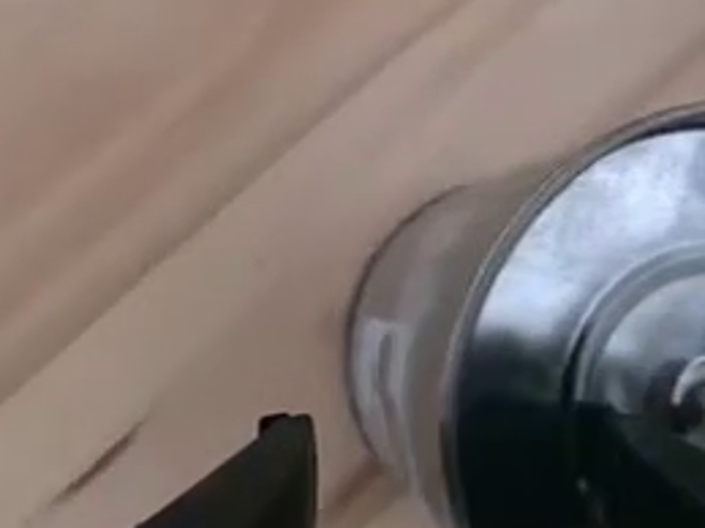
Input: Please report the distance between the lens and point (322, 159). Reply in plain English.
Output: The z-distance from the camera to point (322, 159) is 7.3 inches.
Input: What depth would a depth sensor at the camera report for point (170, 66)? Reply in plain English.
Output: Point (170, 66) sits 7.1 inches from the camera.
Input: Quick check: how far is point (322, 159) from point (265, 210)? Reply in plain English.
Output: The Euclidean distance from point (322, 159) to point (265, 210) measures 0.6 inches.
